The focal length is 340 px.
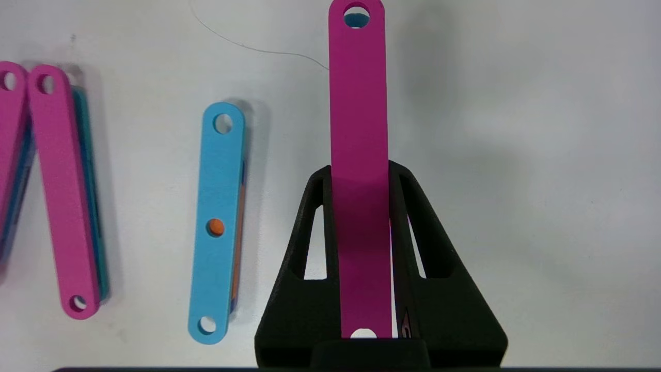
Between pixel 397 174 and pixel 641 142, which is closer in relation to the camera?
pixel 397 174

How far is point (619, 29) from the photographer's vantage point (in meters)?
0.15

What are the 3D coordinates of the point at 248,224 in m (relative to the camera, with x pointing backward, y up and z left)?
(-0.173, -0.017, 0.043)

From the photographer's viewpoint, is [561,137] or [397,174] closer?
[397,174]

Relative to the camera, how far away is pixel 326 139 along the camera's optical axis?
0.16 m

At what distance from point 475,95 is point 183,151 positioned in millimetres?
146

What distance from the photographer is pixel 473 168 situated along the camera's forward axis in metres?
0.16

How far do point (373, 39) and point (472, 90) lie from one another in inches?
2.52

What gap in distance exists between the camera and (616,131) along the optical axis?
15.2 cm

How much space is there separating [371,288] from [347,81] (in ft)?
0.24

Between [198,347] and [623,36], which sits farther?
[198,347]

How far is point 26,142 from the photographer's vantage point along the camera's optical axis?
0.17 metres

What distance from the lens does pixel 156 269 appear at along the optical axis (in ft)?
0.59

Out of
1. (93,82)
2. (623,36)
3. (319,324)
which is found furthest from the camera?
(93,82)

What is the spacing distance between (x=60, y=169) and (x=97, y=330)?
9.2cm

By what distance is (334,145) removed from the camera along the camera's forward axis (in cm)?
12.1

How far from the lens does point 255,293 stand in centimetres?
17.6

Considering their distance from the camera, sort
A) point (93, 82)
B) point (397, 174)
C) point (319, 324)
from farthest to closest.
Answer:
point (93, 82), point (397, 174), point (319, 324)

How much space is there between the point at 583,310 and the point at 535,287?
0.03 metres

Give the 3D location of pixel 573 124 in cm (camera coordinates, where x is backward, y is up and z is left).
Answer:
(-15.3, 3.0, -11.1)

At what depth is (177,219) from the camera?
176 mm

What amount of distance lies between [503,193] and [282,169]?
0.351 ft

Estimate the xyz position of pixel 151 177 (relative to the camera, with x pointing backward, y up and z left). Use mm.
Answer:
(-175, 7, 95)
